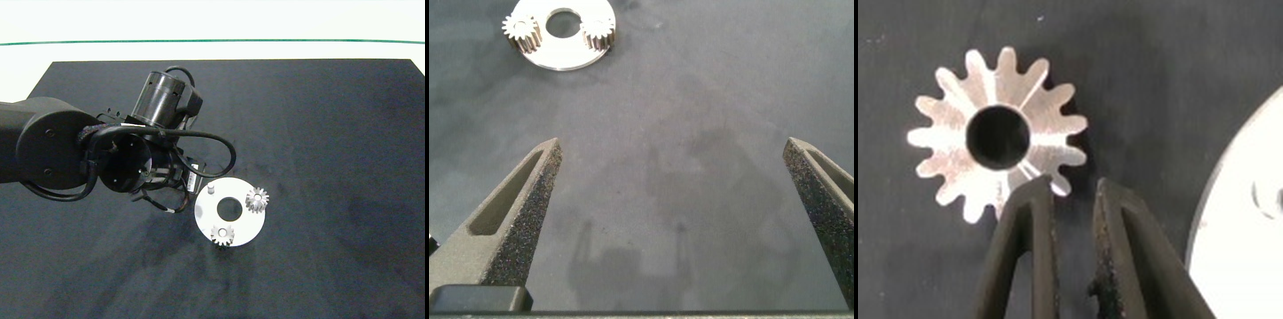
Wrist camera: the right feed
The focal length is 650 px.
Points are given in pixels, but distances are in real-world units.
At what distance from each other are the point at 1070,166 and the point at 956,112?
0.034 metres

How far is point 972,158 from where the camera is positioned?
0.545 feet

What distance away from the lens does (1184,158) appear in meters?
0.179

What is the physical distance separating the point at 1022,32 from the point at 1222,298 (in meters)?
0.089

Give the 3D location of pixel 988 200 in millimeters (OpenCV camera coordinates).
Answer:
(-22, 11, 167)

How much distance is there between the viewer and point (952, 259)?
17.9 cm

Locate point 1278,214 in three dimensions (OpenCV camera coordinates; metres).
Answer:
(0.054, 0.015, 0.174)

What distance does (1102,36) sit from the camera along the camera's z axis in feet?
0.574

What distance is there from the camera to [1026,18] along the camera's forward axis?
0.569ft

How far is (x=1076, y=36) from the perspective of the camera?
0.175 meters

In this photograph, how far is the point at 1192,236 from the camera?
176 millimetres

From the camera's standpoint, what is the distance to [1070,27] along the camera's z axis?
0.174m

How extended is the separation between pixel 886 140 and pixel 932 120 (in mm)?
19

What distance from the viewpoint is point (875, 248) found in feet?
0.584

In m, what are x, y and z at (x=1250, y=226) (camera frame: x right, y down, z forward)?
(0.047, 0.018, 0.174)

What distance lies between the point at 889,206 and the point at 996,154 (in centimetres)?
3.4

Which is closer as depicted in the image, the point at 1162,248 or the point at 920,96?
the point at 1162,248

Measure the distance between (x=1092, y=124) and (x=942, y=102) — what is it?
4.0 centimetres

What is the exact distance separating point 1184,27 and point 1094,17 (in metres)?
0.024
